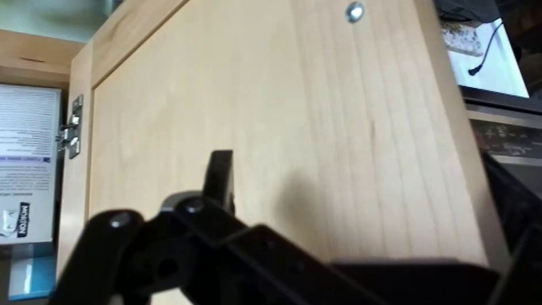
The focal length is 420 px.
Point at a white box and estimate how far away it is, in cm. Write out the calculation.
Pixel: (16, 165)
Endpoints: (7, 245), (19, 85)
Size in pixels = sqrt((19 - 7)^2 + (245 - 85)^2) = 160 px
Real size: about 16.7 cm
Distance = focal length * real size / size in pixels = 420 * 16.7 / 160 = 43.8 cm
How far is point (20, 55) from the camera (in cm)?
43.0
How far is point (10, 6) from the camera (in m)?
0.740
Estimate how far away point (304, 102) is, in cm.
18.5
